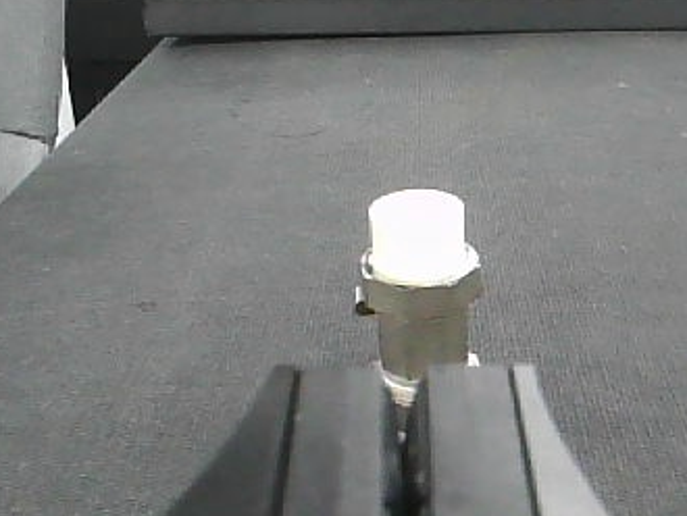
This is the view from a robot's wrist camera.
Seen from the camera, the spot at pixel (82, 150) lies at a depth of 712 mm.
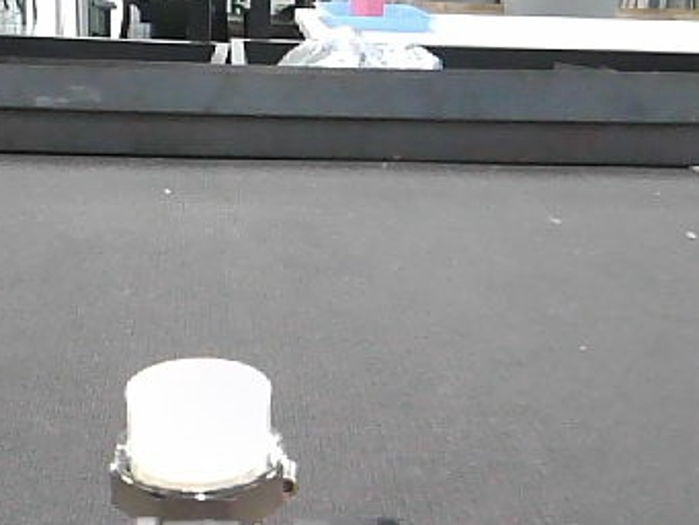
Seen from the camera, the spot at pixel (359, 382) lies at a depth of 536 mm.
